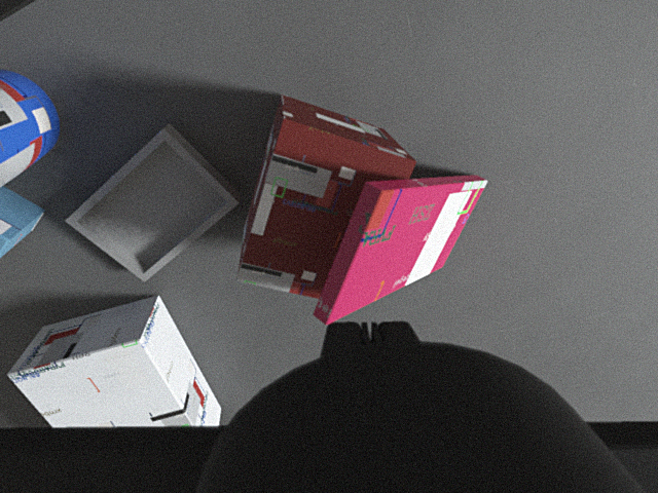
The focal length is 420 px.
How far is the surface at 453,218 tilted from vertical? 46°.
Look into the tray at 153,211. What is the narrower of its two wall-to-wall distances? 4 centimeters.
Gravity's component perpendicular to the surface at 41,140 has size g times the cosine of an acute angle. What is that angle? 87°.
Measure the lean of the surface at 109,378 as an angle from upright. 90°.
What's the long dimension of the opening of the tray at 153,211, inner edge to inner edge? 6 centimeters.
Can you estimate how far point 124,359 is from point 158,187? 9 centimeters.
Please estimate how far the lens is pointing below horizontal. 61°.
